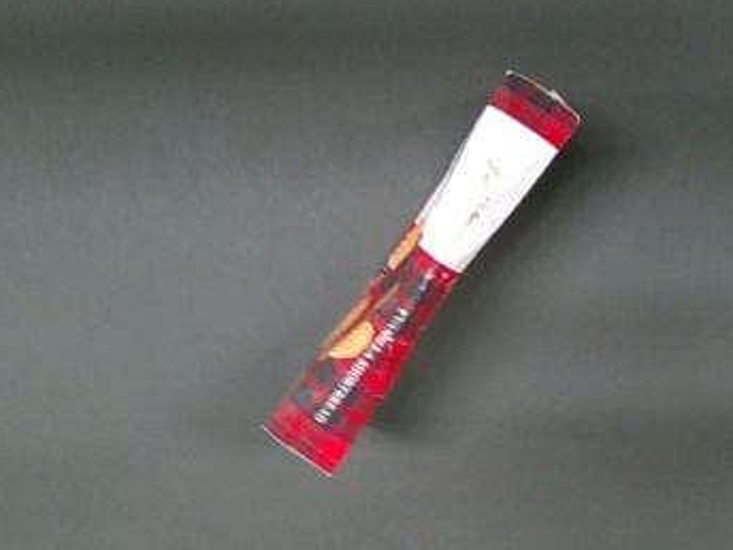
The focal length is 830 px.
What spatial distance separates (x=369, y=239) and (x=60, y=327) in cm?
19.9

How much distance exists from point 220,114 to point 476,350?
8.12 inches

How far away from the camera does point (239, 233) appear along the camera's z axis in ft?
1.66

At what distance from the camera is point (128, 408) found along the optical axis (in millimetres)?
524

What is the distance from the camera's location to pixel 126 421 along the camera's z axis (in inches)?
20.66

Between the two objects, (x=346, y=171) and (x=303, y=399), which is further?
(x=346, y=171)

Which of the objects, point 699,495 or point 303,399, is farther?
point 699,495

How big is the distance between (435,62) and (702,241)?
0.613 feet

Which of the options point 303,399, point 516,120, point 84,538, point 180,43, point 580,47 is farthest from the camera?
point 84,538

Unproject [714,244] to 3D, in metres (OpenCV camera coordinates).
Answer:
(0.204, -0.018, 0.467)

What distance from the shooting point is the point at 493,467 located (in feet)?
1.63

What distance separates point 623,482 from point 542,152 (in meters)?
0.23

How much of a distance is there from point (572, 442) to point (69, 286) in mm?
321

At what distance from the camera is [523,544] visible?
0.50 m

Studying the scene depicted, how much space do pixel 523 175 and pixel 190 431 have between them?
0.887ft

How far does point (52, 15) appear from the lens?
0.51 m

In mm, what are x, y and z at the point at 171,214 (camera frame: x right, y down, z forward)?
(-116, -36, 509)

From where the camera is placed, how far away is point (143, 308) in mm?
517

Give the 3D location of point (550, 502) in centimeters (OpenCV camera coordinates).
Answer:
(11.3, 13.9, 49.4)

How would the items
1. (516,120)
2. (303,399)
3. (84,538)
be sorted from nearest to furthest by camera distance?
1. (516,120)
2. (303,399)
3. (84,538)

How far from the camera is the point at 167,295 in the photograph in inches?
20.24

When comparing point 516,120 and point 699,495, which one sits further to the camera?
point 699,495

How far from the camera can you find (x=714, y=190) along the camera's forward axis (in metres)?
0.47
